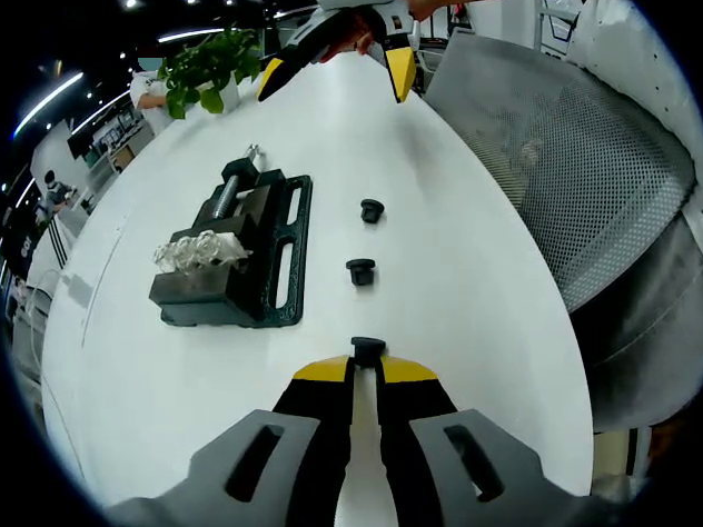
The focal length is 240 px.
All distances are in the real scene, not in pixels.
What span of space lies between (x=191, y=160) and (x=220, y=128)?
150mm

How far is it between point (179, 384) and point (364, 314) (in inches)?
5.97

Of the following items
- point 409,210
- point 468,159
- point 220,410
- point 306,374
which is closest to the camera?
point 306,374

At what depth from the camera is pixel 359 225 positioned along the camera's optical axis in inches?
7.38

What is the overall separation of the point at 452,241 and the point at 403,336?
0.082 m

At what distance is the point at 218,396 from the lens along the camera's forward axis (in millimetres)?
119

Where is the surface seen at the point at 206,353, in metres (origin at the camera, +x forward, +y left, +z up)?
(0.139, 0.106, -0.065)

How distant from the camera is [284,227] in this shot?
7.44 inches

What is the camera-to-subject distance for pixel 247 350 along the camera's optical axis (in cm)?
13.7

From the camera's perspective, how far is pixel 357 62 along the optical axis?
2.236 feet

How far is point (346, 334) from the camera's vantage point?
0.137 m

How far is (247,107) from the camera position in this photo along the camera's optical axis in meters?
0.515

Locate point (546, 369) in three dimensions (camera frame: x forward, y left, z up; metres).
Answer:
(0.098, -0.122, -0.069)

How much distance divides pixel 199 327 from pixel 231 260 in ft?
0.225

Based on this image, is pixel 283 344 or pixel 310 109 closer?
pixel 283 344

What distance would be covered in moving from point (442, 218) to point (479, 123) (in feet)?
0.577

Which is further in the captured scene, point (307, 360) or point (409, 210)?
point (409, 210)

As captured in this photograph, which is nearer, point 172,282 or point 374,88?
point 172,282

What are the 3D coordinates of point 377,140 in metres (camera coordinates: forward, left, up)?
(0.270, -0.033, 0.157)

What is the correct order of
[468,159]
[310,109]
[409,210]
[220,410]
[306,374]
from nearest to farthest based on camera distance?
[306,374] → [220,410] → [409,210] → [468,159] → [310,109]

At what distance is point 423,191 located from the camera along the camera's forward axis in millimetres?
202

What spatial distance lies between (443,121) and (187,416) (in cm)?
45.2

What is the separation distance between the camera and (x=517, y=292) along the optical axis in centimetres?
13.3
